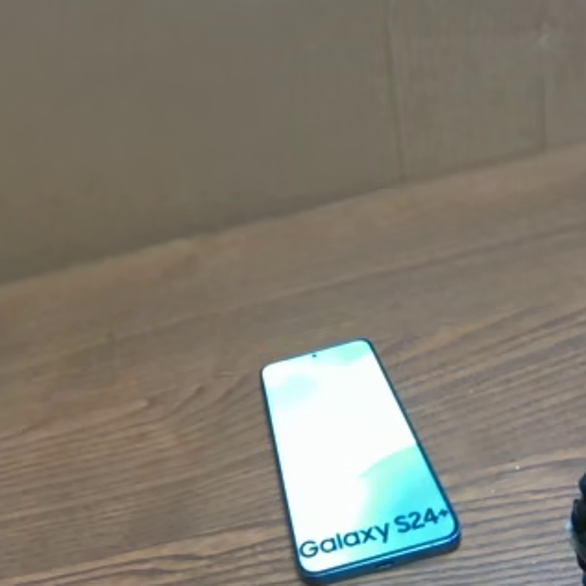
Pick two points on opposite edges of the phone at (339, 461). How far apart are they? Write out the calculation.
Actual span ≈ 7.5 cm
Edges: (279, 478), (417, 441)
Span in pixels = √((417 - 279)² + (478 - 441)²) = 143 px
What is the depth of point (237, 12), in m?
0.55
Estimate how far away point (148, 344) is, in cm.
47.2
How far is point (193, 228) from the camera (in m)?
0.65
